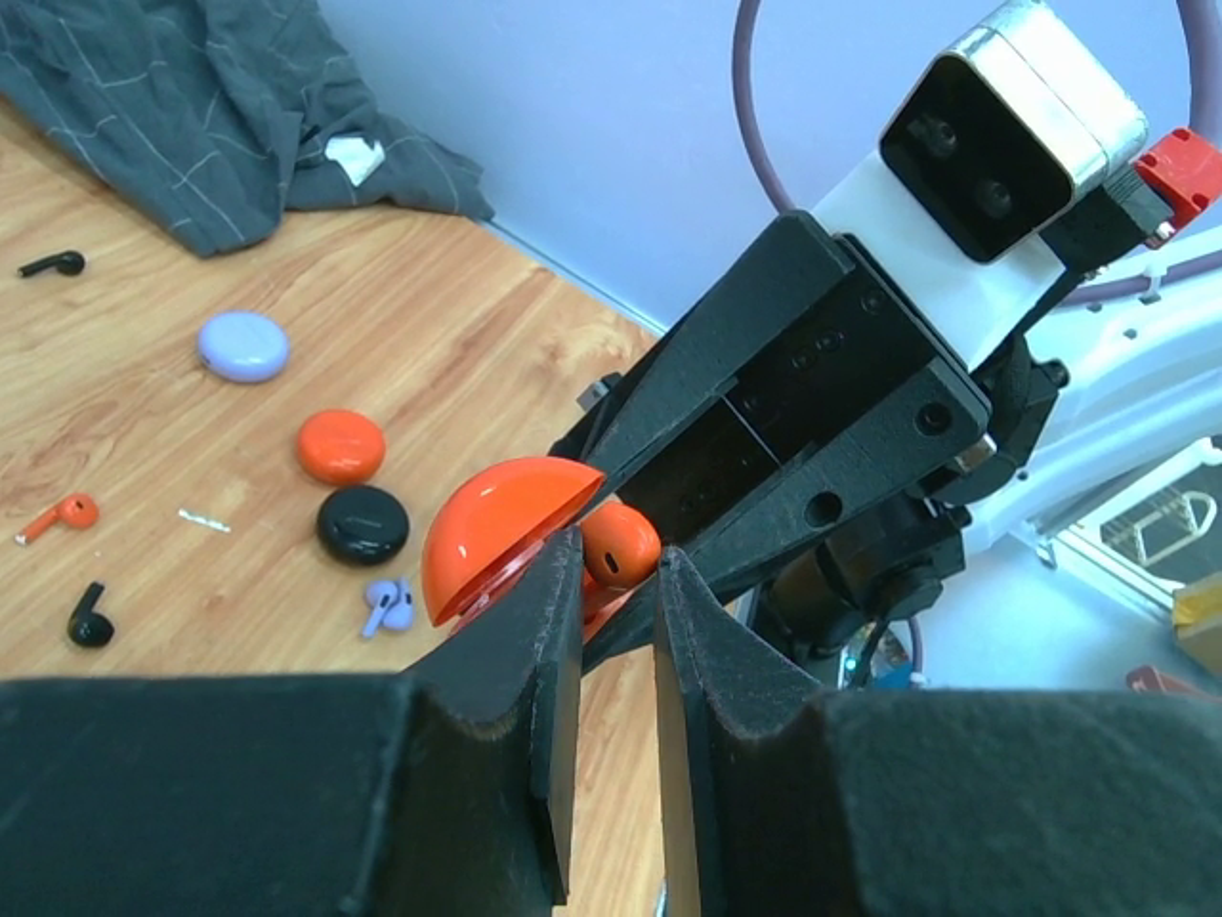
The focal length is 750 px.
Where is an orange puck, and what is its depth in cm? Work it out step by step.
Position in the image: (340, 444)
Opposite edges: (298, 447), (384, 447)
Size in pixels = 384 − 298 = 86 px
Physical size ≈ 4.7 cm
Distance from the camera = focal length × physical size ÷ size in pixels = 750 × 4.7 ÷ 86 = 41.0 cm
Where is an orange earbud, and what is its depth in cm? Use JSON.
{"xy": [73, 511], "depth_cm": 34.8}
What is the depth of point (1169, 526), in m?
2.04
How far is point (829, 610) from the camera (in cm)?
47.0
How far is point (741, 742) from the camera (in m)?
0.04
